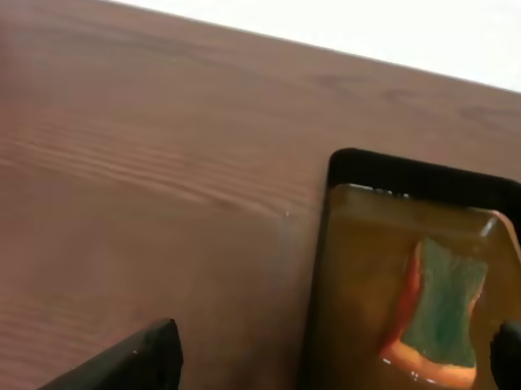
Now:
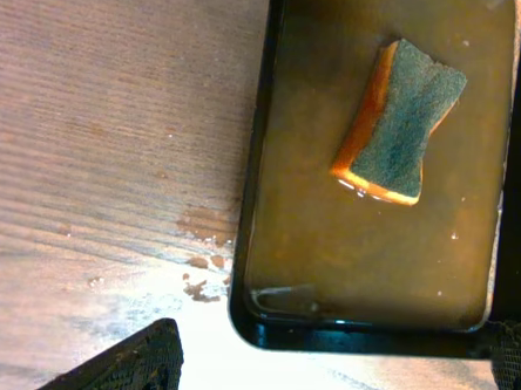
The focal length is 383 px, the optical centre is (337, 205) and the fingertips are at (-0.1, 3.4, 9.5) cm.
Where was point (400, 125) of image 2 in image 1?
[440, 300]
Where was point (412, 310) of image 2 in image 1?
out of view
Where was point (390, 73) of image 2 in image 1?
[420, 262]
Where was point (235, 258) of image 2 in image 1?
out of view
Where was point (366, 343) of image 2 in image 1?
out of view
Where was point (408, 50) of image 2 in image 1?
[432, 245]
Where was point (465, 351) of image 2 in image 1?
out of view
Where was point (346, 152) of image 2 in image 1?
[394, 329]
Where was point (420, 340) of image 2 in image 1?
out of view
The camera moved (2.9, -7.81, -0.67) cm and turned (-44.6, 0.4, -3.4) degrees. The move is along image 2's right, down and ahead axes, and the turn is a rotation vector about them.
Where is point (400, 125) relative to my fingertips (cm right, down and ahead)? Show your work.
Same point in image 1: (440, 300)
Lens distortion: small
Corrected for the turn = (440, 300) rotated by (44.6, -0.4, 3.4) degrees = (453, -14)
Disparity in y = -14 - 125 = -139 px
Pixels from centre = -14 - 205 = -219 px
Depth = (focal length * move down - pixels from centre * move ahead) / disparity = (383 * (-7.81) - (-219) * (-0.67)) / (-139) = (-2991.23 - 146.73) / (-139) = -3137.96 / (-139) = 22.6 cm
Right of the camera = (x - centre x) * depth / focal length = (400 - 337) * 22.6 / 383 = 3.7 cm
Down from the camera = (y - centre y) * depth / focal length = (125 - 205) * 22.6 / 383 = -4.7 cm
From the fingertips = (right, down, depth) - fingertips = (3.7, -4.7, 22.6) - (-0.1, 3.4, 9.5) = (3.8, -8.1, 13.1) cm
Between the fingers? no
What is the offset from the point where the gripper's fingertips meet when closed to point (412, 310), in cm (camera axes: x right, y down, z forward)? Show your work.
Same point in image 1: out of view, so can't triangulate
Estimated depth: about 26.1 cm
Right of the camera = (x - centre x) * depth / focal length = (412 - 337) * 26.1 / 383 = 5.1 cm
Down from the camera = (y - centre y) * depth / focal length = (310 - 205) * 26.1 / 383 = 7.2 cm
From the fingertips = (right, down, depth) - fingertips = (5.1, 7.2, 26.1) - (-0.1, 3.4, 9.5) = (5.2, 3.8, 16.6) cm
Between the fingers? no
